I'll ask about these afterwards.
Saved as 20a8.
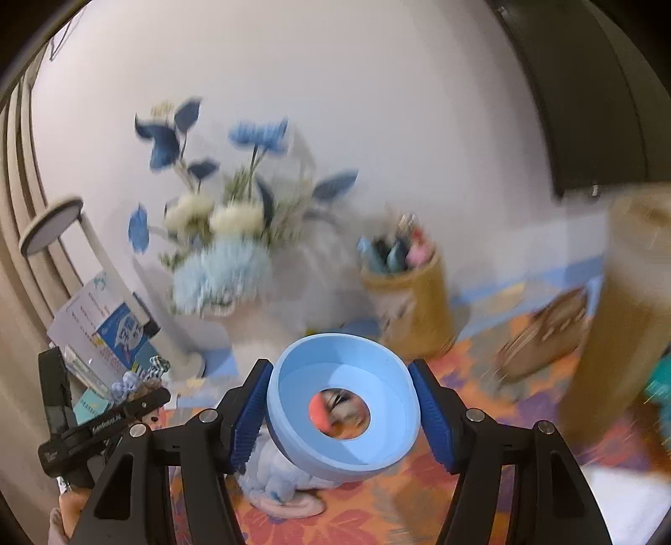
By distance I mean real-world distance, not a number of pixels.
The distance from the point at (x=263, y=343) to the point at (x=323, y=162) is 23.7cm.
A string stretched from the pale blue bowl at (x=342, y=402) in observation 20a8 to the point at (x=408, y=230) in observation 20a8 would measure 20.8cm.
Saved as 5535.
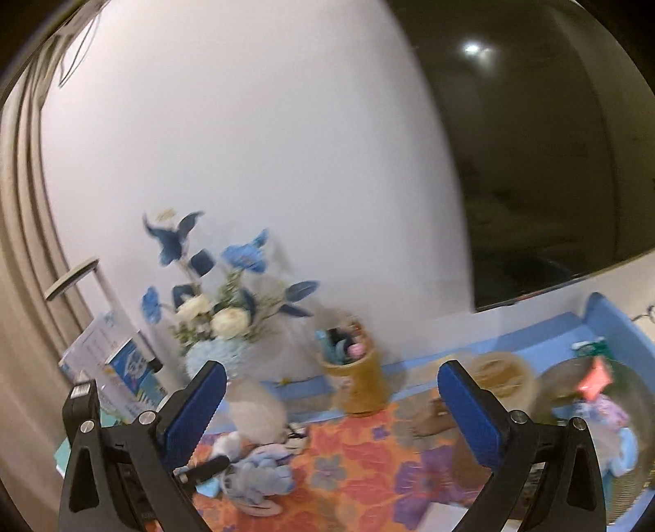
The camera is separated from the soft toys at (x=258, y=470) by 30.1cm.
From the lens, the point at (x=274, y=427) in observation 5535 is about 36.9cm away.
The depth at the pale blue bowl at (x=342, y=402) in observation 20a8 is 26.7cm.
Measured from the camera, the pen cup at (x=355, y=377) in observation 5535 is 36.4cm away.
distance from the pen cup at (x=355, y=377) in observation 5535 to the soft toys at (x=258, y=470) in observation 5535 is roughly 21.5cm
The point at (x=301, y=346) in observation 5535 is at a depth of 50.7cm.
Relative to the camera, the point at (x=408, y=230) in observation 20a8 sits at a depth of 28.3cm.
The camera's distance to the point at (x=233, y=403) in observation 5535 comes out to 35.7cm.
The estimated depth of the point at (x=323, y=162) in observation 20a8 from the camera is 30.4cm.
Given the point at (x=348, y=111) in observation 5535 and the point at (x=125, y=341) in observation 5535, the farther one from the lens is the point at (x=125, y=341) in observation 5535.
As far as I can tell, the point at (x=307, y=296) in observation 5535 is 45.0cm from the camera.
